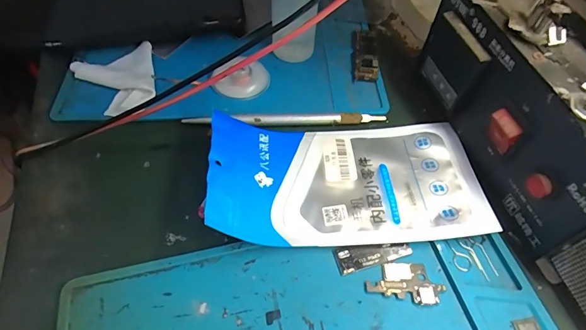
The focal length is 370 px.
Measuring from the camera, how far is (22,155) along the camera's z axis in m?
0.249

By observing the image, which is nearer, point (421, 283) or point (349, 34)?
point (421, 283)

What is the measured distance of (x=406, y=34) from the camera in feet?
1.084

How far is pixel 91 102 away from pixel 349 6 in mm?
230

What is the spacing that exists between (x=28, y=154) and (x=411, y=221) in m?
0.253

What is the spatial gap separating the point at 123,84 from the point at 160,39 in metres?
0.055

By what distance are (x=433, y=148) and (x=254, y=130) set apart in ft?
0.403

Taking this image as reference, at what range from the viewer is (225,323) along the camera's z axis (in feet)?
0.631

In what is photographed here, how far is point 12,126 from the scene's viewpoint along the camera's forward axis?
3.515 ft

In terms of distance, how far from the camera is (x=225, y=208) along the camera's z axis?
0.202 metres

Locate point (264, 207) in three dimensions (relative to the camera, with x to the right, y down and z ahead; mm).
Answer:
(-17, 25, 222)

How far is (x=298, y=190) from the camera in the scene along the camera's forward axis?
233 mm

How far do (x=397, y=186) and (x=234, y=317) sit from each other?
12.5 cm

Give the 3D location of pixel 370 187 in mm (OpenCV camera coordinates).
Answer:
(49, 14, 233)

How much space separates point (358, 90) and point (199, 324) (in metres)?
0.199

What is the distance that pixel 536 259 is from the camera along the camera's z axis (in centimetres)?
20.8

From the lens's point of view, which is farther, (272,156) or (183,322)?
(272,156)

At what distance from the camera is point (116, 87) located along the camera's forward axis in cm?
28.2

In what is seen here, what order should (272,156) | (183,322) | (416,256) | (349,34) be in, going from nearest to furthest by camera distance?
1. (183,322)
2. (416,256)
3. (272,156)
4. (349,34)

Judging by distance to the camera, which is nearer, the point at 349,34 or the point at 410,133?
the point at 410,133

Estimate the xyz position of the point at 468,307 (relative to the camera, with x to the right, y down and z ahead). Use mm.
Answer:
(93, 75, 197)

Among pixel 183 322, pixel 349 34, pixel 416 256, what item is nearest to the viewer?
pixel 183 322

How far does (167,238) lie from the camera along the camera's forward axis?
220 mm
